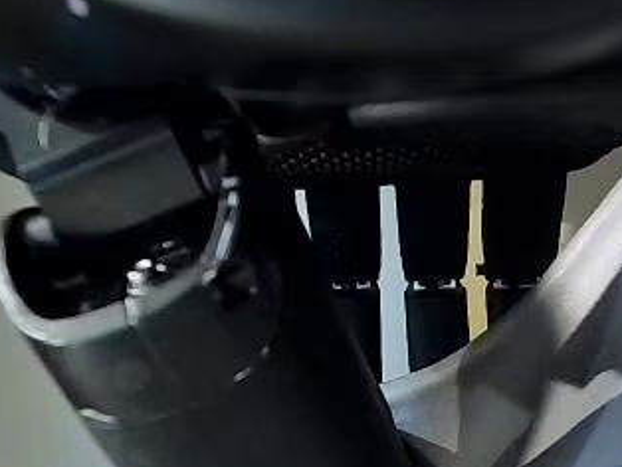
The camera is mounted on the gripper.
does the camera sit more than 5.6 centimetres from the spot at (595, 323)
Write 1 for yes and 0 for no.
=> 1
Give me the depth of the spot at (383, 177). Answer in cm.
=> 7.7 centimetres
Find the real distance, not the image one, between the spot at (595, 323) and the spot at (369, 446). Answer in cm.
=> 4.5 centimetres
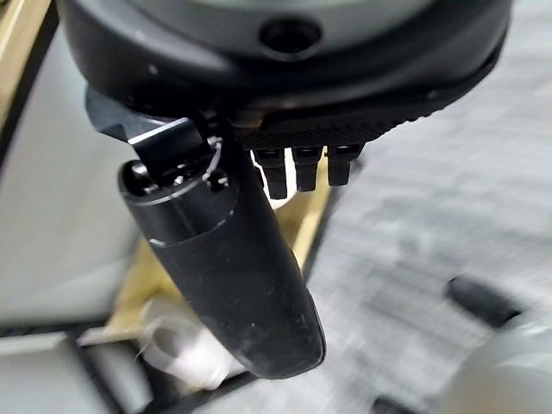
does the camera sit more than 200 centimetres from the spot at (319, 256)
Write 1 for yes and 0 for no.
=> 0
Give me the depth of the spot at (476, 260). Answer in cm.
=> 54.1 centimetres
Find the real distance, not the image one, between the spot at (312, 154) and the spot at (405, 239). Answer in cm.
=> 60.2 centimetres
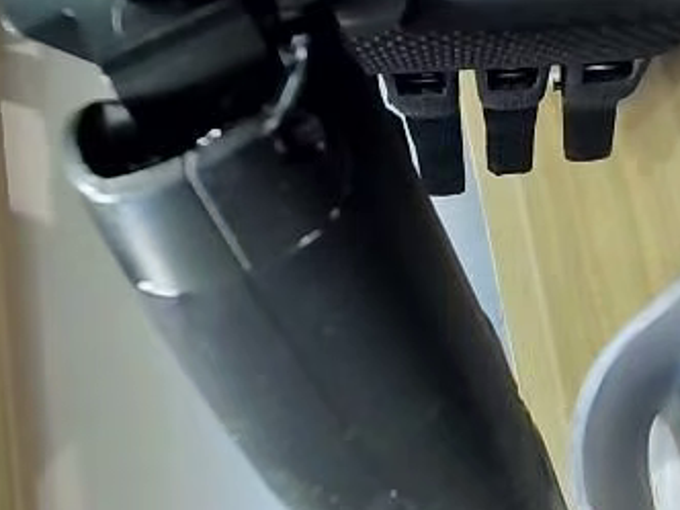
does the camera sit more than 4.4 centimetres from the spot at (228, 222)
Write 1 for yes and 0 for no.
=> 1
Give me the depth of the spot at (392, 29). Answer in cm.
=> 6.0 centimetres
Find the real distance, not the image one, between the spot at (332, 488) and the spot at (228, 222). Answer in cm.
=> 3.9 centimetres
